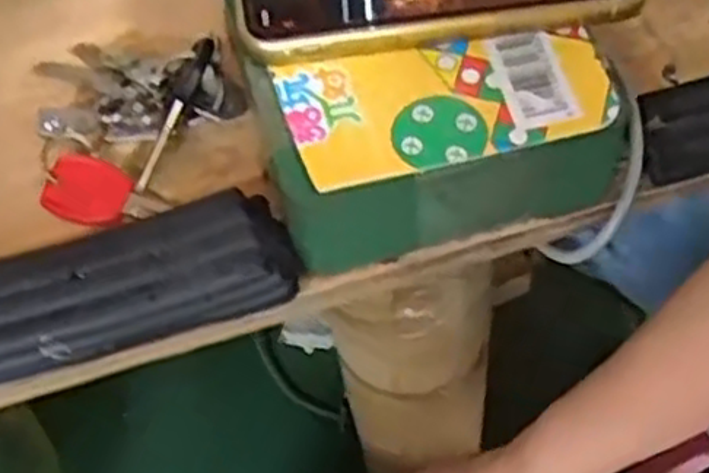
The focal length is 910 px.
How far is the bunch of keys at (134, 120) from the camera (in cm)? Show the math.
Opposite edges: (39, 114), (243, 114)
Physical span ≈ 8.2 cm
Span in pixels = 243 - 39 = 204 px
Depth = focal length × physical span / span in pixels = 910 × 8.2 / 204 = 36.6 cm
